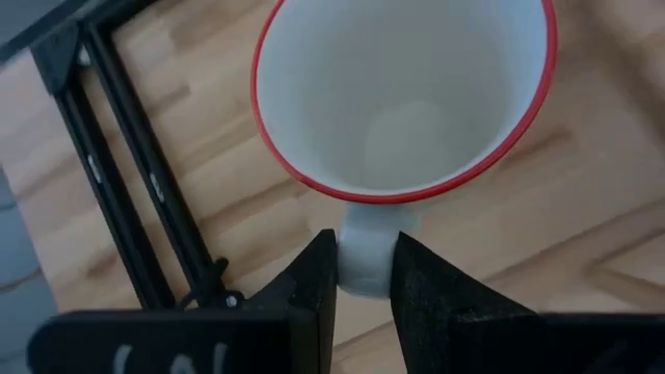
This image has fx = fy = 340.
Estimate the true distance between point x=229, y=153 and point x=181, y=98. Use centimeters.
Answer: Around 7.7 centimeters, point to point.
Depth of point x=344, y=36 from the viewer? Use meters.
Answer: Depth: 0.119 meters.
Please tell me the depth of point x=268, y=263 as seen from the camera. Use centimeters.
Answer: 31.3 centimeters.
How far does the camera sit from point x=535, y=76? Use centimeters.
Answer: About 8.3 centimeters.
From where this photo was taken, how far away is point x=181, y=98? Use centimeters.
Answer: Roughly 33.3 centimeters from the viewpoint.
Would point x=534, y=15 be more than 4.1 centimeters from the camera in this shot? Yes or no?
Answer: Yes
